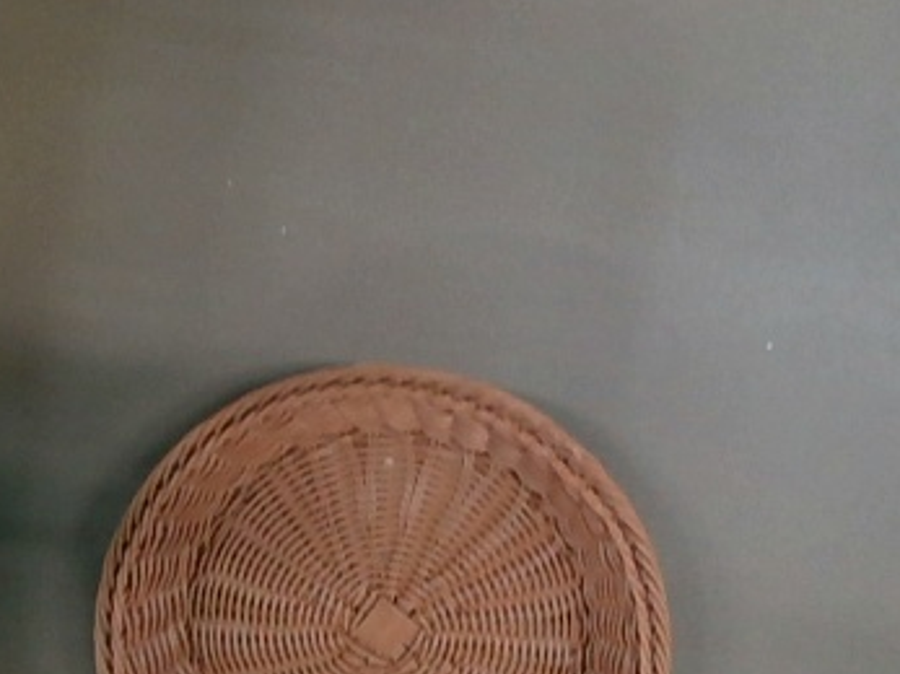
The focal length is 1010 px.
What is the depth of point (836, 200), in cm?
52.8
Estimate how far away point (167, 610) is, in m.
0.54
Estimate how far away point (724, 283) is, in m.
0.54
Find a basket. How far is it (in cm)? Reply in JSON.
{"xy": [379, 548], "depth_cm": 54.2}
